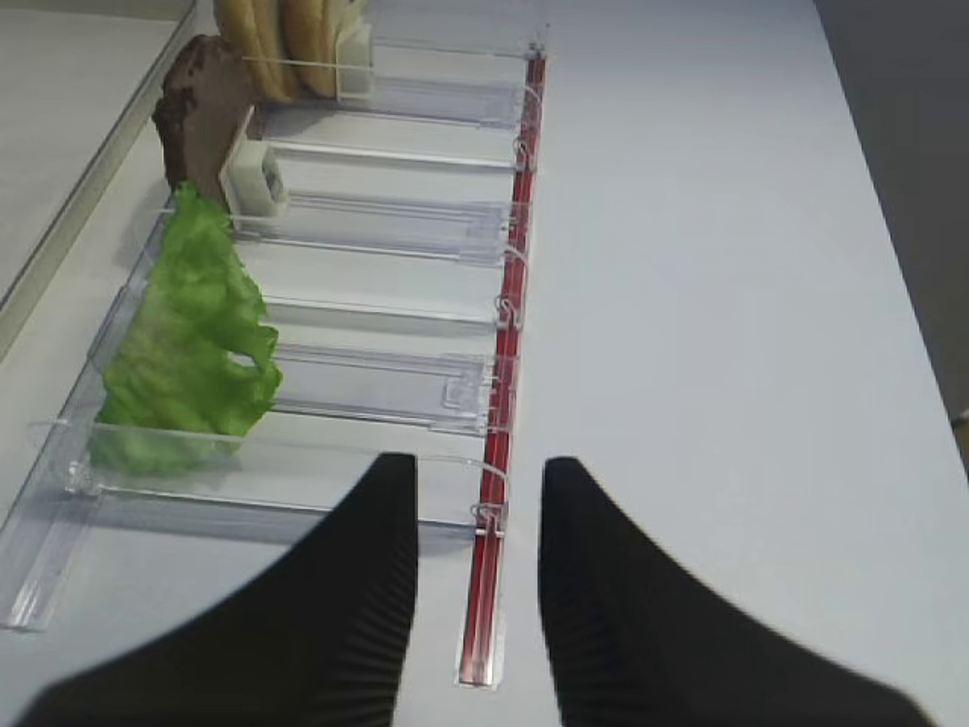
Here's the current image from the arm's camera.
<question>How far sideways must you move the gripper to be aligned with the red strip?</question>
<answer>1.0 cm right</answer>
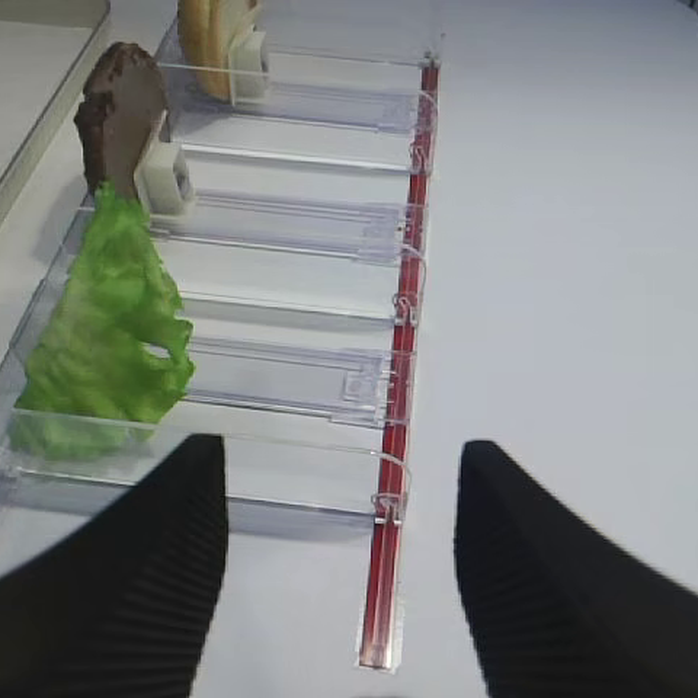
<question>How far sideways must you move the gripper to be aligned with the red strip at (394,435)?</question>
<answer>2.1 cm right</answer>
